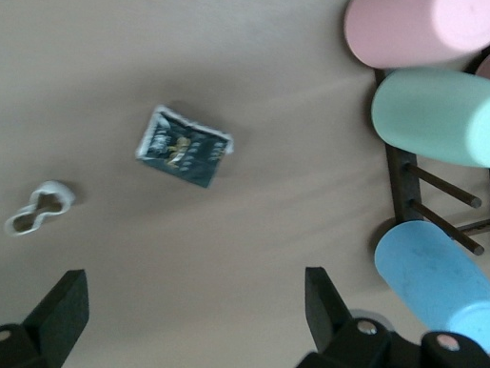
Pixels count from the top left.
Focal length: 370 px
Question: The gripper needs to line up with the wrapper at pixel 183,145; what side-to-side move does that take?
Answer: Left 2.3 centimeters.

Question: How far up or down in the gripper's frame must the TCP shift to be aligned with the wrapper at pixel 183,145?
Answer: Up 3.4 centimeters.

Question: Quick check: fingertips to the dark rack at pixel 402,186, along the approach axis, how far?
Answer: 20.0 centimeters.

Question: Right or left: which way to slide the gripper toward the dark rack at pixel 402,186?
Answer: Right.

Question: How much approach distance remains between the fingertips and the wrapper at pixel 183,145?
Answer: 18.8 centimeters.

